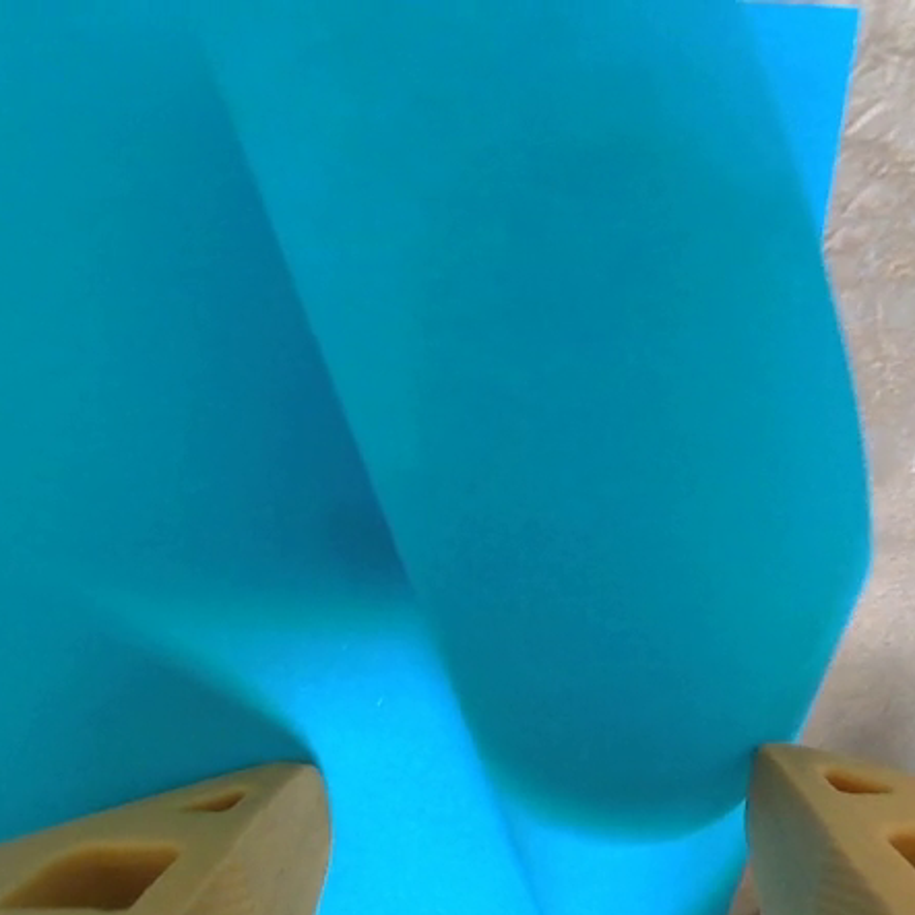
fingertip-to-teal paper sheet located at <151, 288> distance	7cm
